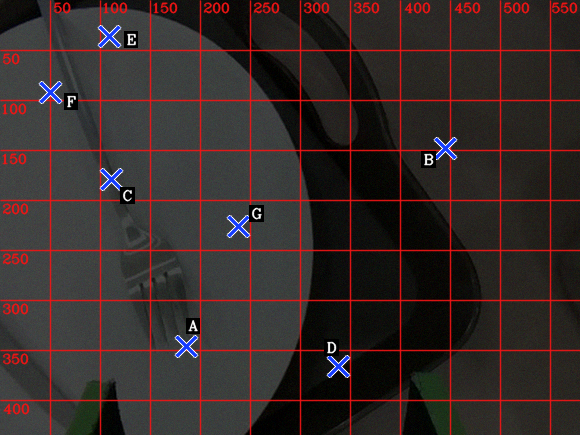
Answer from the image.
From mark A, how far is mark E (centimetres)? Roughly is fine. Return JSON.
{"estimate_cm": 16}

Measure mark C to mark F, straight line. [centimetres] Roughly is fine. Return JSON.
{"estimate_cm": 6}

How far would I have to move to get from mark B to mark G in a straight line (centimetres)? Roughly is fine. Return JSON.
{"estimate_cm": 11}

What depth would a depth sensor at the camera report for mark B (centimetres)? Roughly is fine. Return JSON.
{"estimate_cm": 25}

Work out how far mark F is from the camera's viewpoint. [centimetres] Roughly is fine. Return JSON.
{"estimate_cm": 24}

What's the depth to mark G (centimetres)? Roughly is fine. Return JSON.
{"estimate_cm": 23}

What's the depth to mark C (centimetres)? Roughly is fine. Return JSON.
{"estimate_cm": 23}

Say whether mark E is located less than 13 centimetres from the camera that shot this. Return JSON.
{"estimate": false}

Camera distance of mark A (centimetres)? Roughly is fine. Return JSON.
{"estimate_cm": 22}

